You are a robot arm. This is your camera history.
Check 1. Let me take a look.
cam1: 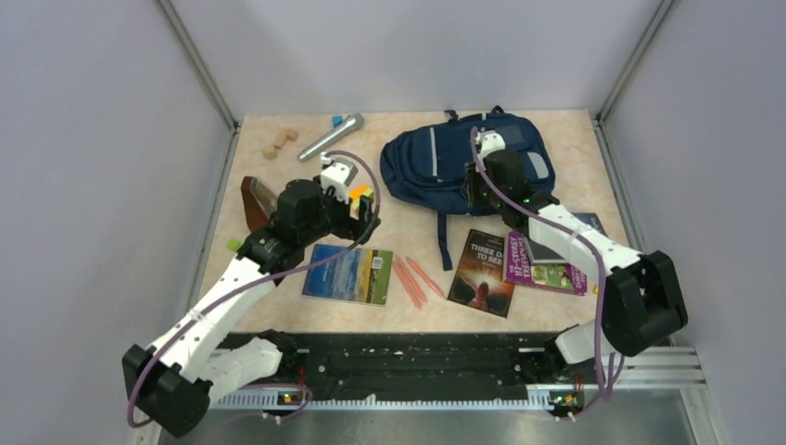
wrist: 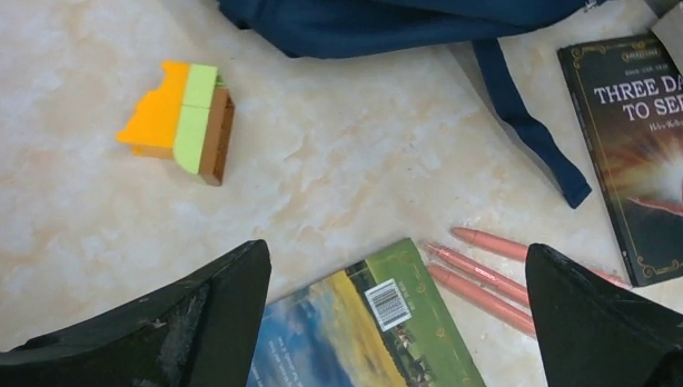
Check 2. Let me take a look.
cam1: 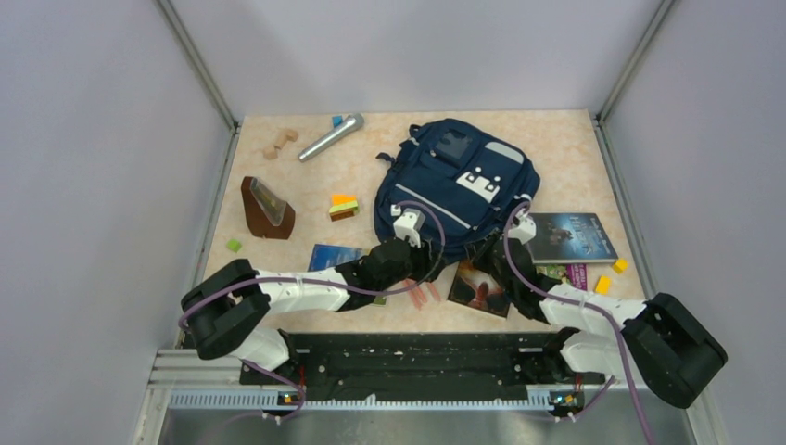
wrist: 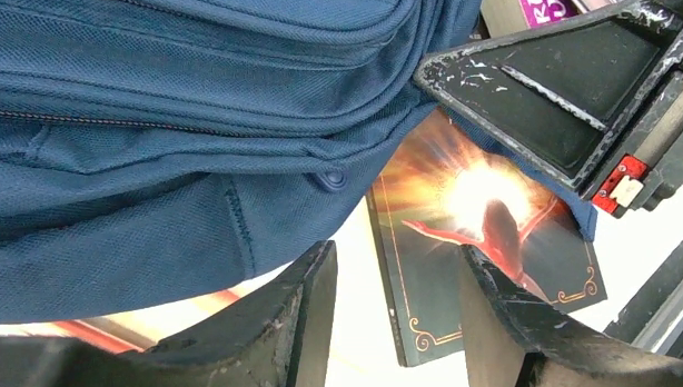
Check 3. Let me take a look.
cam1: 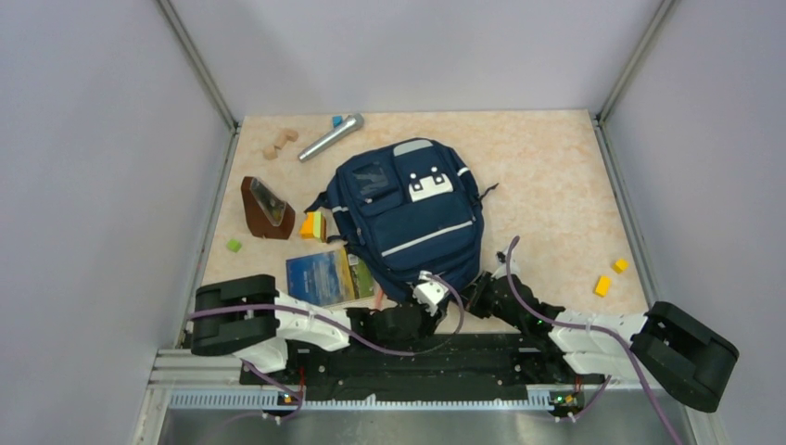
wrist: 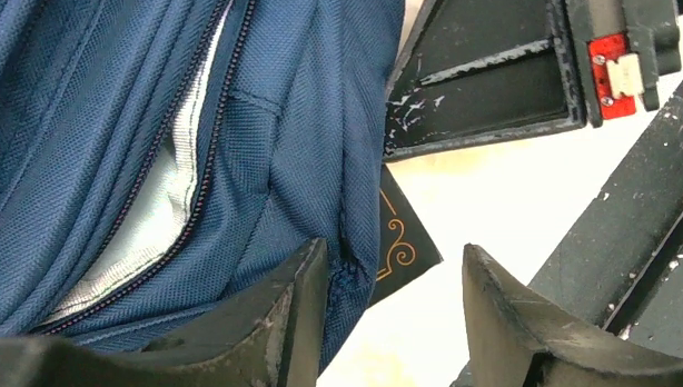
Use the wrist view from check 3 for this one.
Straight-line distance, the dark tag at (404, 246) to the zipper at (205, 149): seventy-eight millimetres.
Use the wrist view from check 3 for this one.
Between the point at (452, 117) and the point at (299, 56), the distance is fifty-two millimetres.
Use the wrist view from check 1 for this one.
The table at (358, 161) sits three hundred seventy-three millimetres from the camera.
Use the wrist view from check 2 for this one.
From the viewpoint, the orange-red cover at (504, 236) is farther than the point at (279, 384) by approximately one hundred eighty-seven millimetres.
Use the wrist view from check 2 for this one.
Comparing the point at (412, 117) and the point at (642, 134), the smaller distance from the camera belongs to the point at (642, 134).
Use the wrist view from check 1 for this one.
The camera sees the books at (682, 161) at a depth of three hundred seventy-two millimetres.
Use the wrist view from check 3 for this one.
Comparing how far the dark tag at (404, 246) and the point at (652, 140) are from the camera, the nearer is the dark tag at (404, 246).
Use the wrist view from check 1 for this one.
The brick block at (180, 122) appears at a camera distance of three hundred forty-two millimetres.
